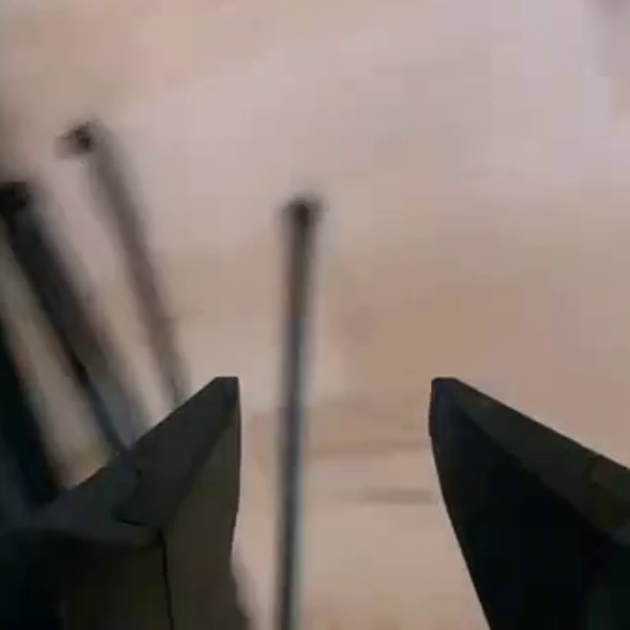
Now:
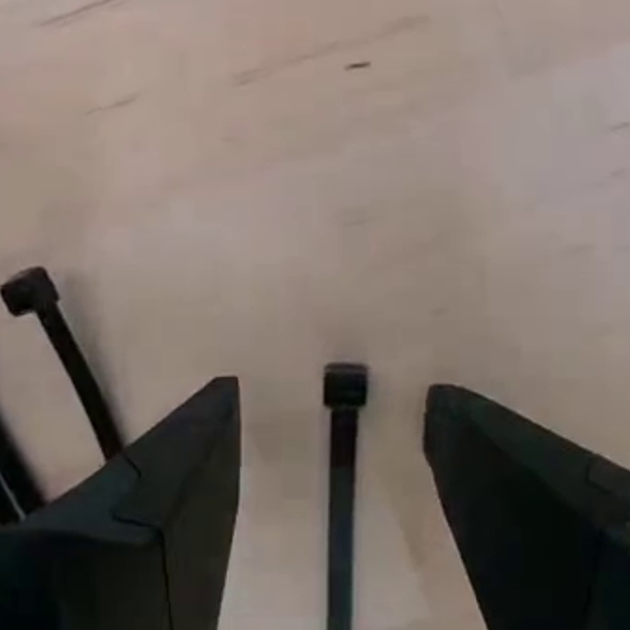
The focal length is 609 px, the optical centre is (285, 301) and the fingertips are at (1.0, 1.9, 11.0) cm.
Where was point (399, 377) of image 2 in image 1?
[344, 201]
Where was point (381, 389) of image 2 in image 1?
[331, 210]
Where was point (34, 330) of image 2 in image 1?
[78, 172]
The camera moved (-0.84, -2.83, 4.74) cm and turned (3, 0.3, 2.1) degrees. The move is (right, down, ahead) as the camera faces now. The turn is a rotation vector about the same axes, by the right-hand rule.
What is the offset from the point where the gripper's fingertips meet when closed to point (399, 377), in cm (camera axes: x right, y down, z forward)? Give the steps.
Same point in image 1: (344, 201)
Lens distortion: small
With the camera's turn undone = (344, 201) rotated by (-3, -0.3, -2.1) degrees = (337, 232)
Parallax in y = 232 - 377 = -145 px
Pixels from centre = 232 - 301 = -69 px
Depth = (focal length * move down - pixels from centre * move ahead) / parallax = (609 * (-2.83) - (-69) * 4.74) / (-145) = (-1723.47 - (-327.06)) / (-145) = -1396.41 / (-145) = 9.6 cm
Right of the camera = (x - centre x) * depth / focal length = (399 - 285) * 9.6 / 609 = 1.8 cm
Down from the camera = (y - centre y) * depth / focal length = (377 - 301) * 9.6 / 609 = 1.2 cm
Offset = (right, down, depth) - fingertips = (1.8, 1.2, 9.6) - (1.0, 1.9, 11.0) = (0.8, -0.7, -1.4) cm
Would the fingertips close on that exact spot? maybe
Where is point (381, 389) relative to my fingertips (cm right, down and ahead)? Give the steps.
Same point in image 1: (331, 210)
Lens distortion: small
With the camera's turn undone = (331, 210) rotated by (-3, -0.3, -2.1) degrees = (325, 241)
Parallax in y = 241 - 389 = -148 px
Pixels from centre = 241 - 301 = -60 px
Depth = (focal length * move down - pixels from centre * move ahead) / parallax = (609 * (-2.83) - (-60) * 4.74) / (-148) = (-1723.47 - (-284.4)) / (-148) = -1439.07 / (-148) = 9.7 cm
Right of the camera = (x - centre x) * depth / focal length = (381 - 285) * 9.7 / 609 = 1.5 cm
Down from the camera = (y - centre y) * depth / focal length = (389 - 301) * 9.7 / 609 = 1.4 cm
Offset = (right, down, depth) - fingertips = (1.5, 1.4, 9.7) - (1.0, 1.9, 11.0) = (0.5, -0.5, -1.3) cm
Would the fingertips close on that exact spot? yes
